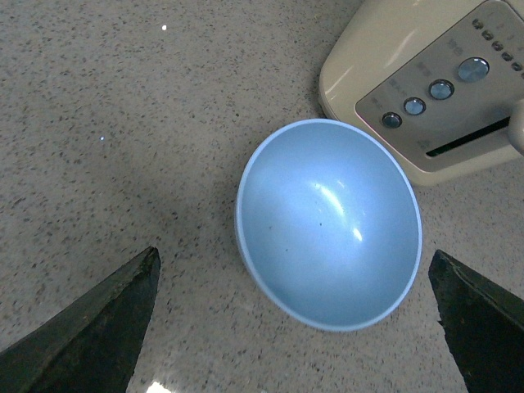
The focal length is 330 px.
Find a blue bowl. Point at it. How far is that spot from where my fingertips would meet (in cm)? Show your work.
Where the fingertips would meet: pixel (294, 260), depth ≈ 10.2 cm
Blue bowl: pixel (330, 223), depth ≈ 26.3 cm
Ahead = object depth − fingertip depth = 26.3 − 10.2 = 16.1 cm
Right of the fingertips ≈ 4.5 cm
Down from the fingertips ≈ -0.1 cm
Distance = √(ahead² + right² + down²) = √(16.1² + 4.5² + (-0.1)²) = 16.7 cm
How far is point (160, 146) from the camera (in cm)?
23.2
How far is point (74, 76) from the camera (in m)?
0.22
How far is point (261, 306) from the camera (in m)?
0.23
